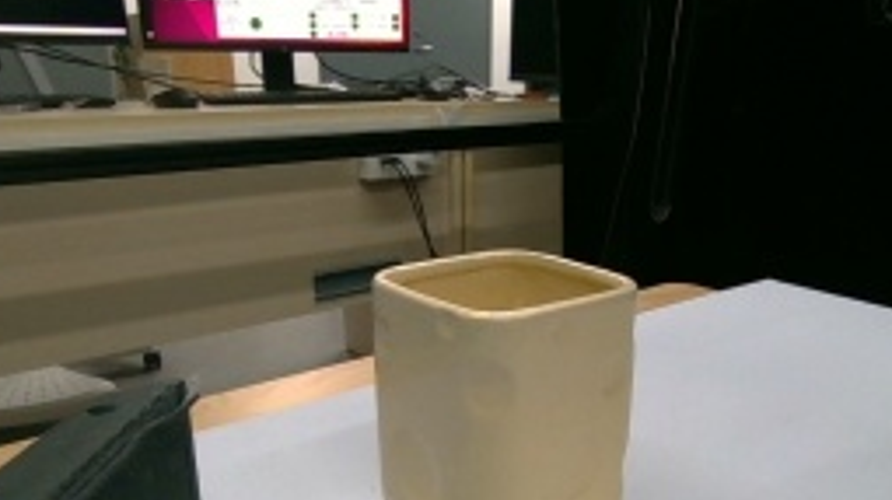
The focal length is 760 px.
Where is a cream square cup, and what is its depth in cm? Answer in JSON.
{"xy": [505, 323], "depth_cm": 24.4}
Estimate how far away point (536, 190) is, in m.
1.787
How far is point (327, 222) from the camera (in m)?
1.533
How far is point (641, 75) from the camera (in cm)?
136.7
